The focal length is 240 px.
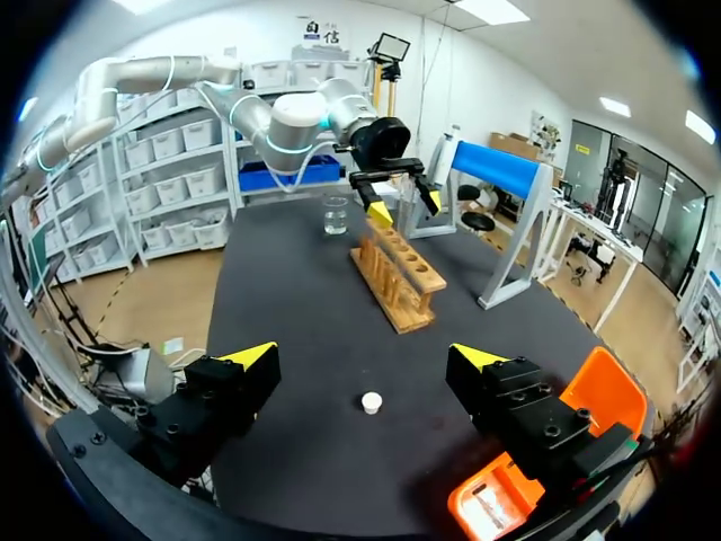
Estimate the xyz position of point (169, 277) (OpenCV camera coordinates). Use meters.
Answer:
(-1.719, 0.133, 1.564)

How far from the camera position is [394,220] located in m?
0.715

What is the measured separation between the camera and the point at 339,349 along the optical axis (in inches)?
12.76

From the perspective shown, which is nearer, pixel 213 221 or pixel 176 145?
pixel 176 145

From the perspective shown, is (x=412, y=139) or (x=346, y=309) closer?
(x=346, y=309)

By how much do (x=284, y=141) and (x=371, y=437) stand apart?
1.627 ft

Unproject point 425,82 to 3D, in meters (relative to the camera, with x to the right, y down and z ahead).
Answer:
(0.709, -2.124, 2.155)

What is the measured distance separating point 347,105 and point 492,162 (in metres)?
0.298

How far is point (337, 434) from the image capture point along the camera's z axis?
218 mm

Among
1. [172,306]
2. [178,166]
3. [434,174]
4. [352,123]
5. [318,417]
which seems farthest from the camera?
[178,166]

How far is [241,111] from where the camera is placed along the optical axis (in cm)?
42.7

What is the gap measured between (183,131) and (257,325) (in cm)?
201.5

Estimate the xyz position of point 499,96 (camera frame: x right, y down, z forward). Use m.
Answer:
(2.021, -2.501, 2.492)

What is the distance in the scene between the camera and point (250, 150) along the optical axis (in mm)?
1992

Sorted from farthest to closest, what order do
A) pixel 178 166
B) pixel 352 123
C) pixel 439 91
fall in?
pixel 439 91 → pixel 178 166 → pixel 352 123

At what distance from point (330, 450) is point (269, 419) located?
82 mm

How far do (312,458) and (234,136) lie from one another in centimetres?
200.3

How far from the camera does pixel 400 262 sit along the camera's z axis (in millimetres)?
375

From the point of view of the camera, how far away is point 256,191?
1.741 metres

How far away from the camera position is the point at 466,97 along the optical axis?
2.394m

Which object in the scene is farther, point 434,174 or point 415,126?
point 415,126

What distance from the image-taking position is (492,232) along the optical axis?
259.1 centimetres

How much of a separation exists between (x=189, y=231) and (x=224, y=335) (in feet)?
6.345
